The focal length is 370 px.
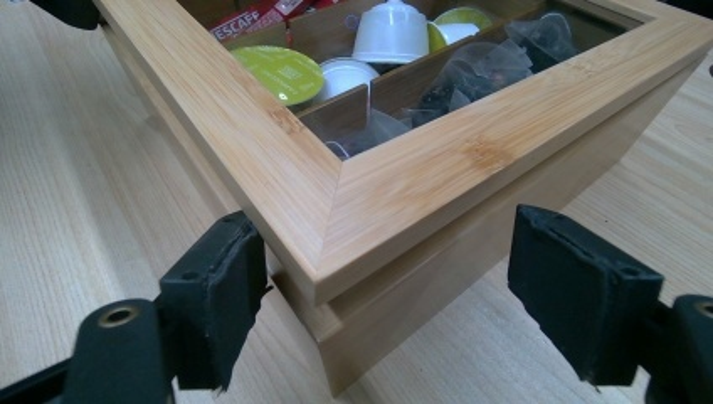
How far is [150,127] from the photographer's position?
251mm

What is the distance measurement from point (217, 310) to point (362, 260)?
29mm

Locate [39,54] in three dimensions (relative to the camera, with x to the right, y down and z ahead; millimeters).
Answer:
(-267, -126, 307)

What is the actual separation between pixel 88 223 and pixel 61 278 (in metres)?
0.034

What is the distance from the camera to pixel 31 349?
0.529 ft

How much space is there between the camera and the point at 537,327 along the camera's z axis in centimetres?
16.9

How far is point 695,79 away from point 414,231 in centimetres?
34.8

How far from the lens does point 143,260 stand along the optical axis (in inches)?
7.39

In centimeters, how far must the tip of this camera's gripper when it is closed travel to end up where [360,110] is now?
7.1

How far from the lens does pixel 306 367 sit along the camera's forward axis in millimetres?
156

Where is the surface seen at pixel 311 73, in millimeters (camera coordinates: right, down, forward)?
(-21, -62, 174)

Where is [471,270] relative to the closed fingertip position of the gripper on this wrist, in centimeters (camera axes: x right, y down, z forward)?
(4.2, 2.1, 4.6)

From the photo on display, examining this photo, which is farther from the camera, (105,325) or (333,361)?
(333,361)

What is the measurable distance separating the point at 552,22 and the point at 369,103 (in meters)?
0.113

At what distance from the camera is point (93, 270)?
0.606 feet

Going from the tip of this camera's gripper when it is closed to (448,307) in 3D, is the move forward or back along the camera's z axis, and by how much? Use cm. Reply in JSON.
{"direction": "forward", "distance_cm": 6.2}

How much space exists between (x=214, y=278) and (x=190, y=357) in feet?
0.049

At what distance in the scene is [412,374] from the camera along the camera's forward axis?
15.7 cm

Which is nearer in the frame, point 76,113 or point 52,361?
point 52,361

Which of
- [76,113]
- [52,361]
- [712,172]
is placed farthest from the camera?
[76,113]

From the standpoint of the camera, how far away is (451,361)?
6.32 inches

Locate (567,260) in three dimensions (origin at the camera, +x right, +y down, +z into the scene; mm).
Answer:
(43, 11, 73)

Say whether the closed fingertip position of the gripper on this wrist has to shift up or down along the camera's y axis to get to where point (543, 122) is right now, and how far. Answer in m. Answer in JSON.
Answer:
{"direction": "up", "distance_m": 0.031}

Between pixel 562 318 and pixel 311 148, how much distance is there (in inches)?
2.65

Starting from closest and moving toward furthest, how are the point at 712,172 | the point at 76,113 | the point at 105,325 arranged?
the point at 105,325 < the point at 712,172 < the point at 76,113

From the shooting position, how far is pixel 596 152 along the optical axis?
0.172 metres

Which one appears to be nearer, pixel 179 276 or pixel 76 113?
pixel 179 276
